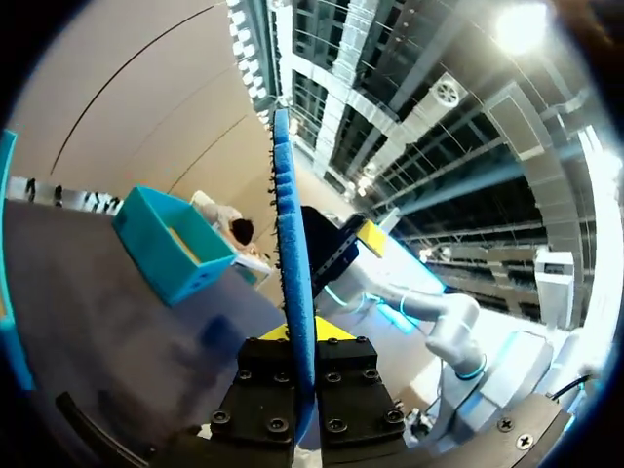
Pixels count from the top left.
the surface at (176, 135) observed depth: 152.2 centimeters
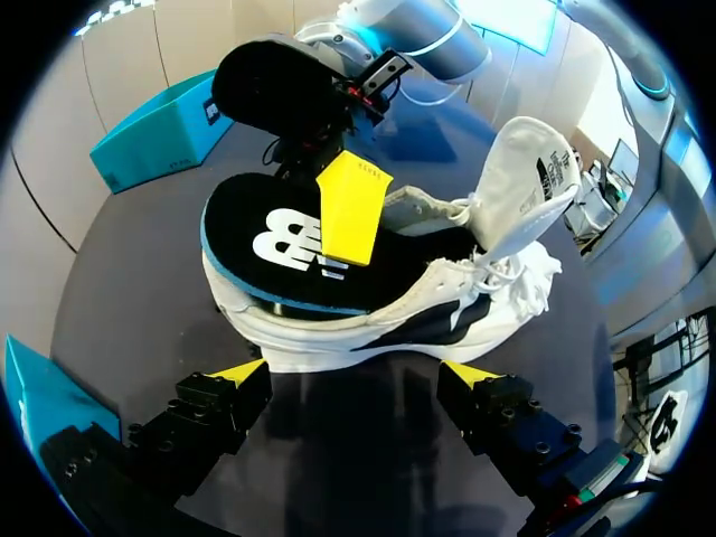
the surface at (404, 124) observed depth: 39.7 centimeters
